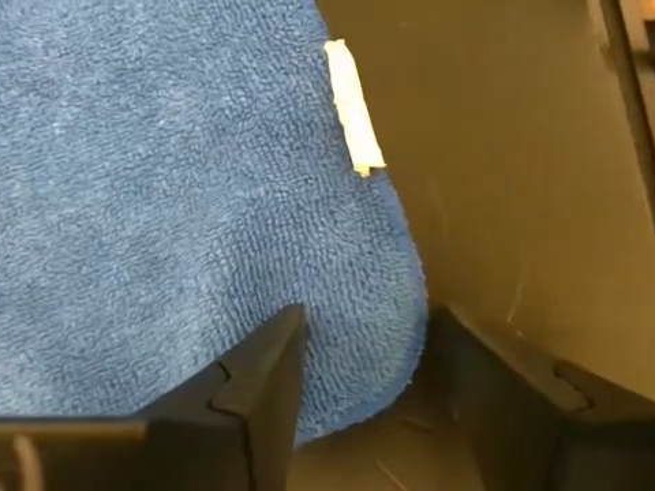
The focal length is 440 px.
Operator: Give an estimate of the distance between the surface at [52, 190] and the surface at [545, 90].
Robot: 13.1 cm
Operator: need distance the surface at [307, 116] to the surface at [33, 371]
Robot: 9.1 cm
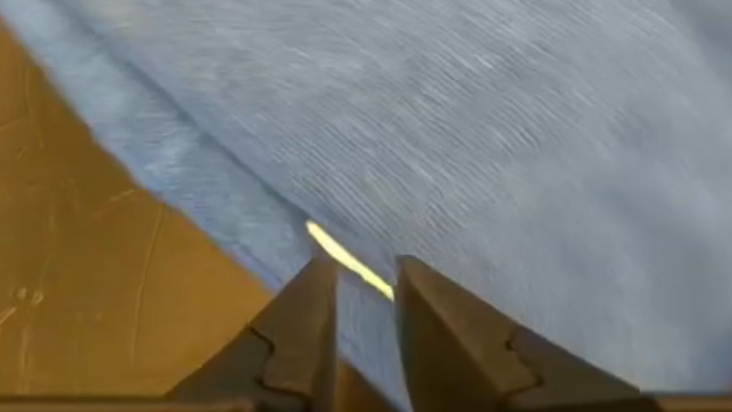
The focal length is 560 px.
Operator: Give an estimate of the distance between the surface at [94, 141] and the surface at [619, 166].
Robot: 15.0 cm
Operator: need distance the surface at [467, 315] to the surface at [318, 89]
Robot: 9.8 cm
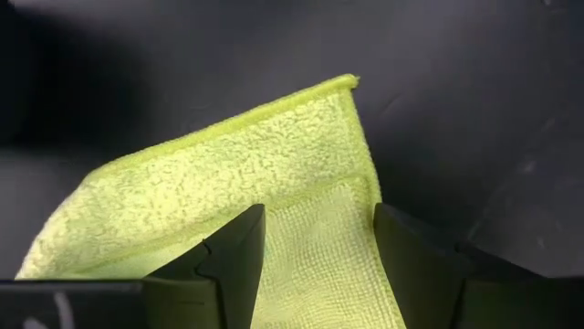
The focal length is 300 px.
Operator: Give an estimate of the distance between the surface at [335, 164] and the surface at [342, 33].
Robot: 5.5 cm
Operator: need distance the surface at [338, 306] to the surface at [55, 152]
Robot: 15.6 cm
